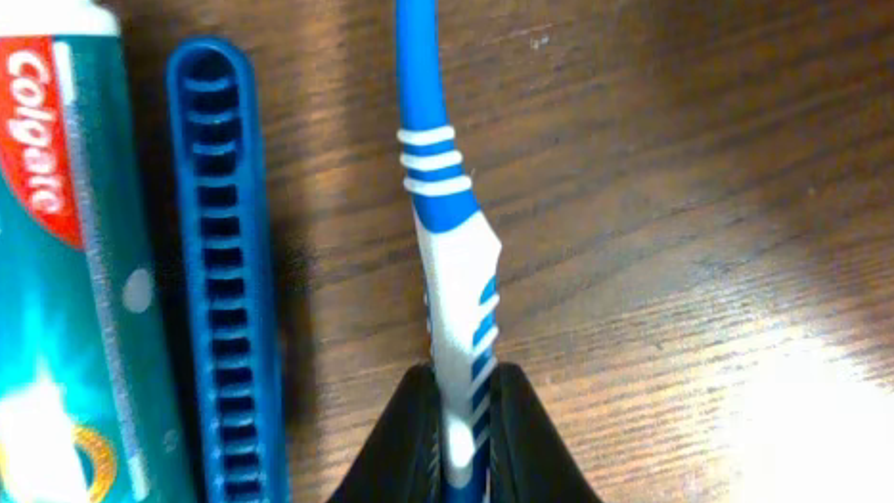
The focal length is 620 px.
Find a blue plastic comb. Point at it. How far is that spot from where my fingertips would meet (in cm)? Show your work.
Where the fingertips would meet: at (464, 397), depth ~ 9.5 cm
Blue plastic comb: at (211, 83), depth ~ 8.6 cm
Forward = object depth - fingertip depth = 8.6 - 9.5 = -0.9 cm
Right of the fingertips ~ -3.5 cm
Down from the fingertips ~ -4.7 cm
Total distance = sqrt(forward**2 + right**2 + down**2) = sqrt((-0.9)**2 + (-3.5)**2 + (-4.7)**2) = 5.9 cm
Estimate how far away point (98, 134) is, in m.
0.08
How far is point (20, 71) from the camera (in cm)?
7.2
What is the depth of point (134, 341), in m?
0.08
